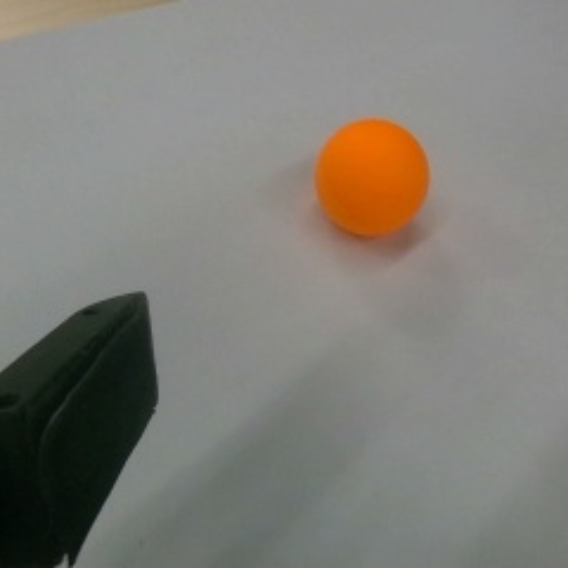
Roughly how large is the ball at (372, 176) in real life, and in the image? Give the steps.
Actual span ~ 3.9 cm
Edge pixels: (372, 119), (372, 237)
Apparent span = 237 - 119 = 118 px
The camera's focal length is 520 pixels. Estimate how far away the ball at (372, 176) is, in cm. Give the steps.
Depth = focal length * actual span / apparent span = 520 * 3.9 / 118 = 17.2 cm
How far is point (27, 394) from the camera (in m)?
0.063
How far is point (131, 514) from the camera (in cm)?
12.7
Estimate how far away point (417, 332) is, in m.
0.168
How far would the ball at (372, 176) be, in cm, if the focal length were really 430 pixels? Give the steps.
Depth = focal length * actual span / apparent span = 430 * 3.9 / 118 = 14.2 cm
